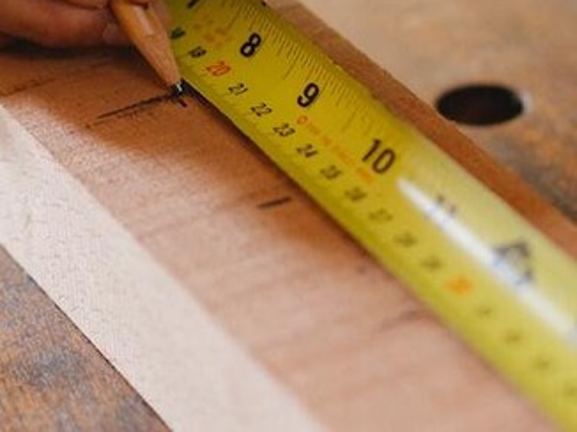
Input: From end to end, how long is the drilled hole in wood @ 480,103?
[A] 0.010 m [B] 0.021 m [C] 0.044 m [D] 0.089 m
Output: [B] 0.021 m
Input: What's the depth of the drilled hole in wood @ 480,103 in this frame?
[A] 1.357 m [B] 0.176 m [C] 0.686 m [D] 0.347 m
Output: [C] 0.686 m
